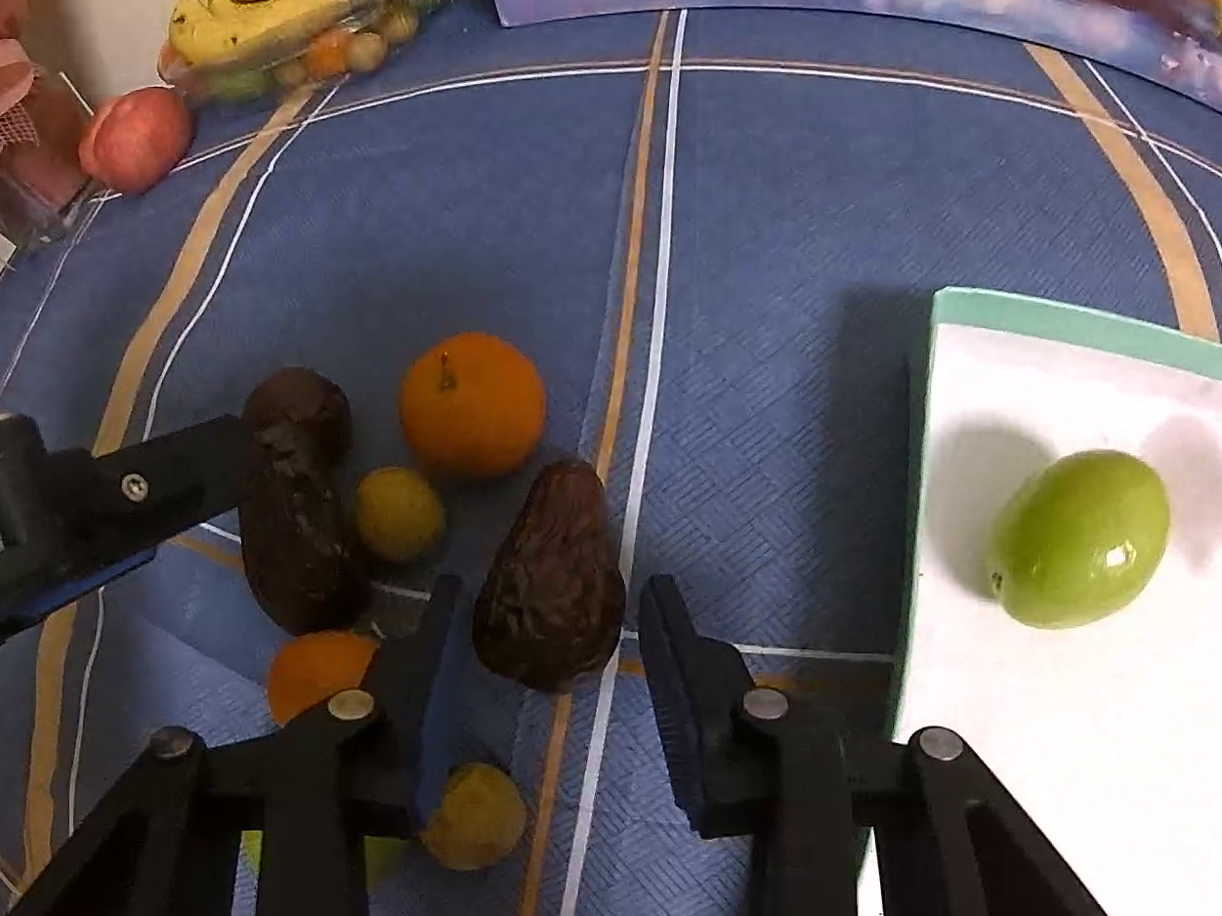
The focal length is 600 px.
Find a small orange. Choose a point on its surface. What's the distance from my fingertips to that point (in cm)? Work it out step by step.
Where the fingertips would meet: pixel (553, 603), depth ≈ 12.9 cm
Small orange: pixel (473, 399), depth ≈ 14.4 cm
Forward = object depth - fingertip depth = 14.4 - 12.9 = 1.5 cm
Right of the fingertips ≈ -1.9 cm
Down from the fingertips ≈ -4.6 cm
Straight-line distance = √(forward² + right² + down²) = √(1.5² + (-1.9)² + (-4.6)²) = 5.2 cm
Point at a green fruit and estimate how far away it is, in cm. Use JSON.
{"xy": [1048, 576], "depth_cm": 8.8}
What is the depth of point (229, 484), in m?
0.11
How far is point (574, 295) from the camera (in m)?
0.18
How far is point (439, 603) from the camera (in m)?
0.11
